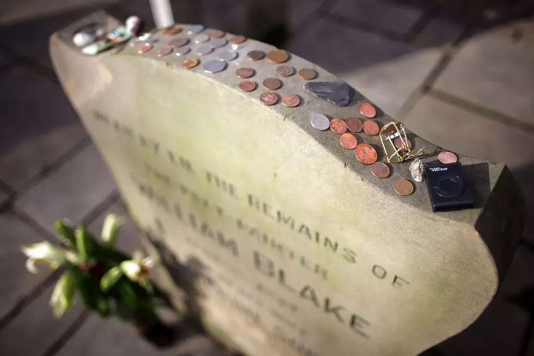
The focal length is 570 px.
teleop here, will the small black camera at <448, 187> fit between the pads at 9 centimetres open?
yes
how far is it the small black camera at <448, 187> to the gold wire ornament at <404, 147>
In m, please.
0.068 metres
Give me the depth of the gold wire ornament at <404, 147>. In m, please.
0.580 metres
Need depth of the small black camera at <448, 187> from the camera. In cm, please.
53.5 centimetres
